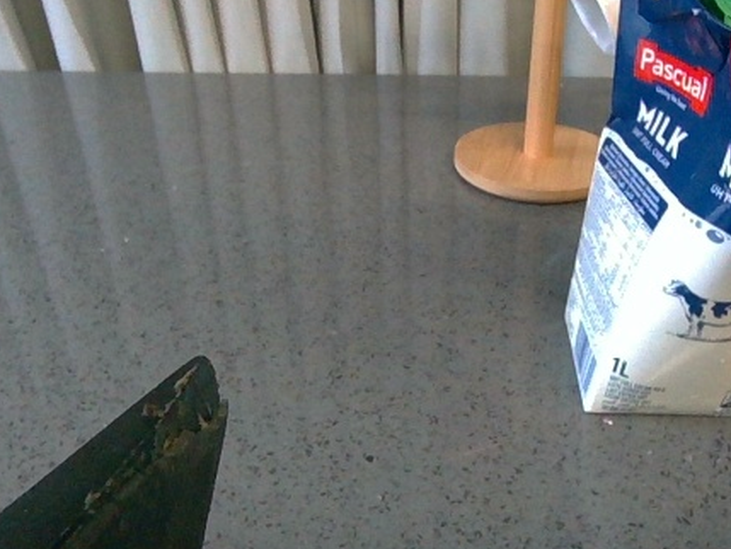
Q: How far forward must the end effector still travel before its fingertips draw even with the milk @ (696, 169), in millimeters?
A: around 141 mm
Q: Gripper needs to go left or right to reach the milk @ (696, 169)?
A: right
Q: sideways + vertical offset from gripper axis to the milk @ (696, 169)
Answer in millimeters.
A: right: 85 mm; down: 34 mm
